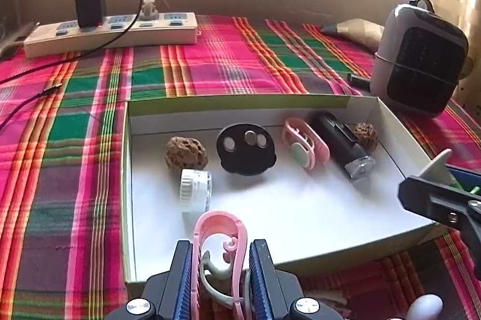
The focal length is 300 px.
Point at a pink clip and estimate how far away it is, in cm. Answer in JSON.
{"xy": [296, 131], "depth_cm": 24.2}
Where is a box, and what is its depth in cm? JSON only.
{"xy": [321, 223], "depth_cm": 20.1}
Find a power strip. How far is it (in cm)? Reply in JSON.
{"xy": [172, 28], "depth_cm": 36.7}
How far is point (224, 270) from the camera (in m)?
0.112
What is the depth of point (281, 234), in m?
0.193
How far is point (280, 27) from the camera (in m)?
0.487
